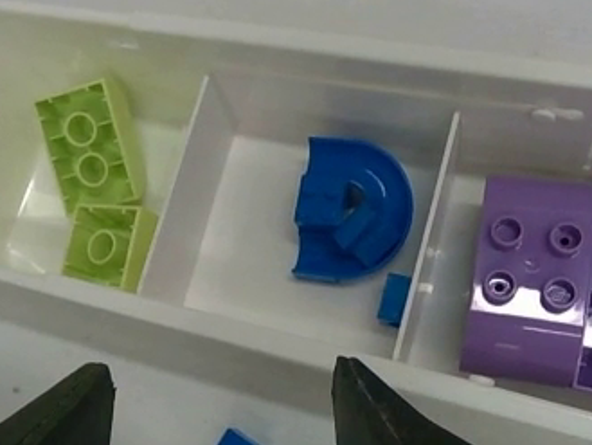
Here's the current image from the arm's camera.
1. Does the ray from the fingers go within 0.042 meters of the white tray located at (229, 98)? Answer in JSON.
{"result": true}
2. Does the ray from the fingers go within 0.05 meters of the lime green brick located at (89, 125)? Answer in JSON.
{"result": false}
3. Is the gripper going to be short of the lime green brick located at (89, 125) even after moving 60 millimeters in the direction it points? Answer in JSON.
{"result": true}
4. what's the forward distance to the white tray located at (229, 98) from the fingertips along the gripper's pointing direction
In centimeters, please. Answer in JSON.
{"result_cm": 14.0}
